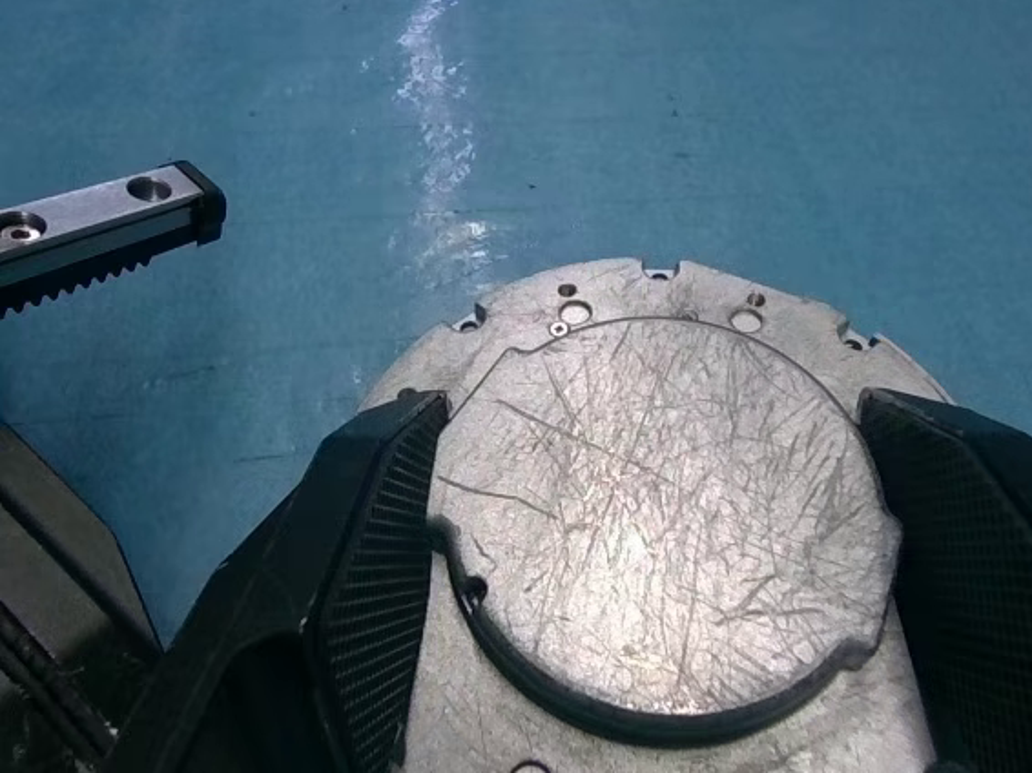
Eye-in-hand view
Would you say the lid located at <659, 518> is wider than 2.9 centimetres? True or false?
True.
How far back from the lens is the lid located at <659, 518>, in cm? Roughly is fine. Reply in plain English.
Depth: 9 centimetres.
